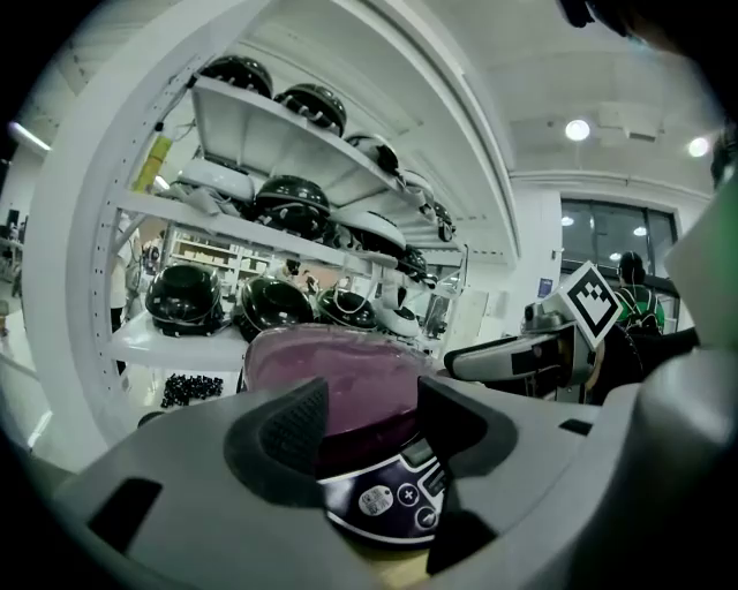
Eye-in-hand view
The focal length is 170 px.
Q: Can you tell how far pixel <467, 214> is from the camera?
A: 257.7 cm
Q: Can you tell how far pixel <454, 385> is from the camera?
A: 7.4 cm
Q: Can you tell how far pixel <509, 212> is from the camera?
A: 207.7 cm
Q: Can you tell how far pixel <502, 201> is from the camera?
A: 178.3 cm
Q: Can you tell how far pixel <360, 318> is from the camera?
A: 86.8 cm
Q: Can you tell how far pixel <295, 242> is from the camera?
A: 52.3 cm
